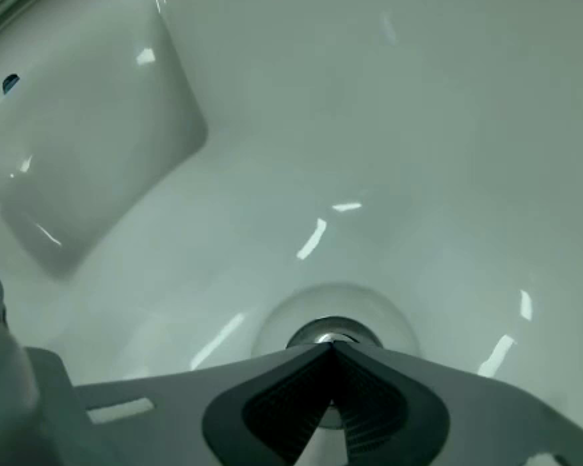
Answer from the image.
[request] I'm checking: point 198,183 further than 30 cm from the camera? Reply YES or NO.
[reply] YES
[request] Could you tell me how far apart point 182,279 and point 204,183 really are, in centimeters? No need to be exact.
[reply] About 22 cm
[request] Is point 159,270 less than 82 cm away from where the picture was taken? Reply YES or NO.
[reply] YES
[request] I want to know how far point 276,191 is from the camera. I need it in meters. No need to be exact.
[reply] About 0.42 m
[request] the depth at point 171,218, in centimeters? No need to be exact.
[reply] About 45 cm
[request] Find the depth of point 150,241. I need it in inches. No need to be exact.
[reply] About 18 in
